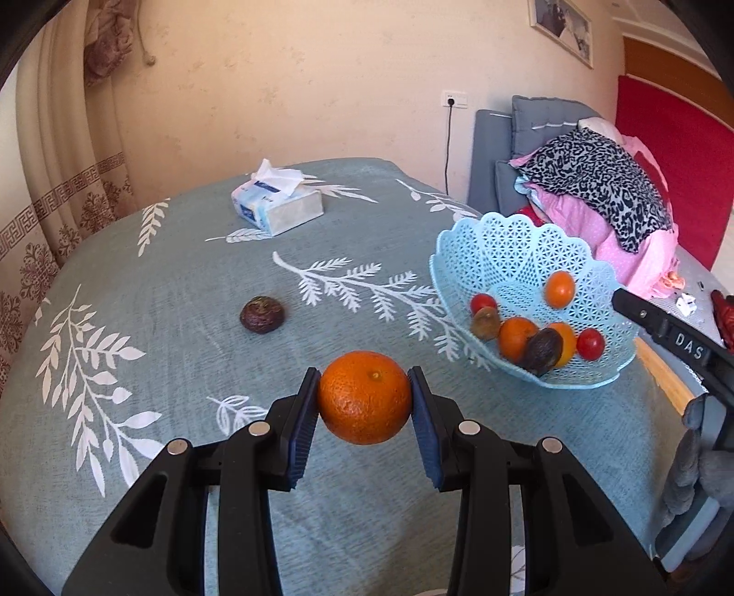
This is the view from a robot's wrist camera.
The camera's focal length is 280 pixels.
(1) Find a dark wrinkled fruit. Give the pixel, then the depth in inches.
Solution: (263,314), 9 in
(2) Give a pixel on the tissue box, and its distance along the optical axis in inches.
Solution: (278,208), 14 in
(3) Report the depth value at the light-blue lattice basket. I need it in inches. Roughly is fine.
Solution: 11
